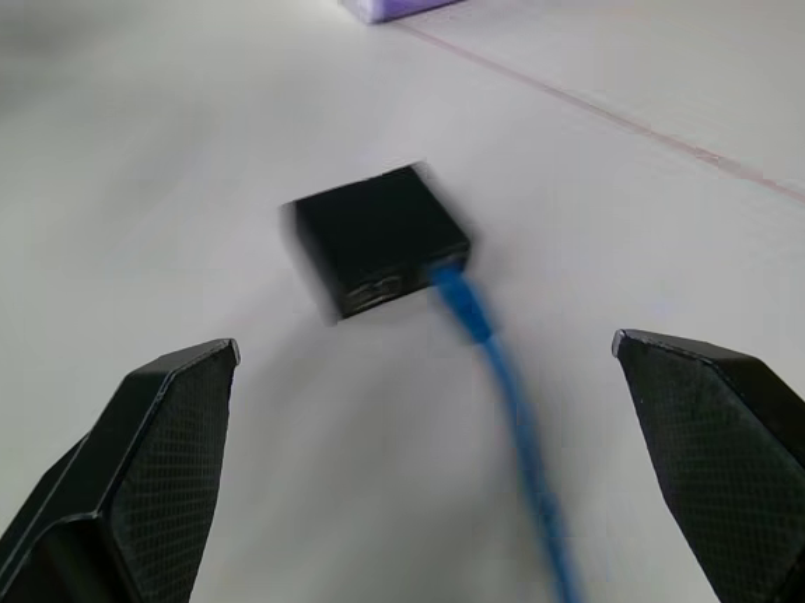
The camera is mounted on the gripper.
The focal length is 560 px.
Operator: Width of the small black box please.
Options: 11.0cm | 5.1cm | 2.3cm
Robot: 5.1cm
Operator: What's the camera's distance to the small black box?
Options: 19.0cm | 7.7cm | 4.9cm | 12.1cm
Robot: 19.0cm
